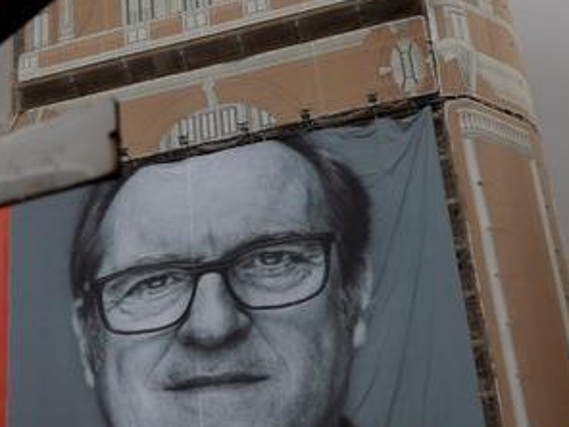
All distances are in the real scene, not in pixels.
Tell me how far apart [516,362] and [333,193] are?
5937 millimetres

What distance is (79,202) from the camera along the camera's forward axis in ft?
119

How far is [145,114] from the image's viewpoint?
39.2m

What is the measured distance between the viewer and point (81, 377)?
33.2 m

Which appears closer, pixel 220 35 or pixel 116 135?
pixel 116 135

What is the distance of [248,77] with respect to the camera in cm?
3898

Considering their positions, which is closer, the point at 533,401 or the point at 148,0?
the point at 533,401

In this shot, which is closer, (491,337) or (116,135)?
(116,135)

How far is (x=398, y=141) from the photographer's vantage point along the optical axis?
34.8 metres

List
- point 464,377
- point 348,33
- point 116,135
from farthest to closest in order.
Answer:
point 348,33, point 464,377, point 116,135

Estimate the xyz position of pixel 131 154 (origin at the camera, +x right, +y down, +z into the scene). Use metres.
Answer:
(-4.18, -1.62, 37.85)

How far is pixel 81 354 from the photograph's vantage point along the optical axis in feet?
110

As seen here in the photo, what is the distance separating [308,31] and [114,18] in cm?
603

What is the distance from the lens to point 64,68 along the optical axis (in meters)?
40.6

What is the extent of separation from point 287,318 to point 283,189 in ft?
12.0

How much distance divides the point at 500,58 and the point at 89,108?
35.1 metres

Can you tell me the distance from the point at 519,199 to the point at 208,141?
8.23 metres

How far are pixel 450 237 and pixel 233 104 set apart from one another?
28.0 feet

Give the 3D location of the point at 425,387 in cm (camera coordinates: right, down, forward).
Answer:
(309, 384, 3091)

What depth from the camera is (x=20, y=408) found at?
33464mm

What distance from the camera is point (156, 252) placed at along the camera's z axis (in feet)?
113

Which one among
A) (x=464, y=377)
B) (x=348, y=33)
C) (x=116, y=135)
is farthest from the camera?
(x=348, y=33)

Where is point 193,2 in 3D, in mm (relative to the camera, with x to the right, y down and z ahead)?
(-2669, -6097, 40485)
